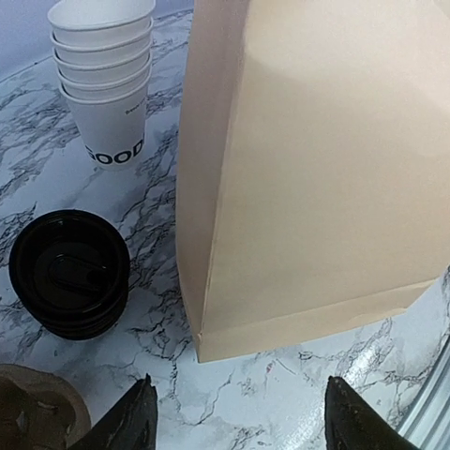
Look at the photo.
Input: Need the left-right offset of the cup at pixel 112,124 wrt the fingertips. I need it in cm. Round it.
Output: For the cup at pixel 112,124: 11cm to the left.
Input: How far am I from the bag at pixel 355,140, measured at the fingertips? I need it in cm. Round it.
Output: approx 9cm
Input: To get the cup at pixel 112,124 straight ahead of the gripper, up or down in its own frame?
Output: In the tool frame, pointing straight at the cup at pixel 112,124 requires the gripper to move up.
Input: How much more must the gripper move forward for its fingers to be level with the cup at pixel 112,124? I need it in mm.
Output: About 213mm along the axis.
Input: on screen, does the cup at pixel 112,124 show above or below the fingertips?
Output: In the picture, the cup at pixel 112,124 is above the fingertips.
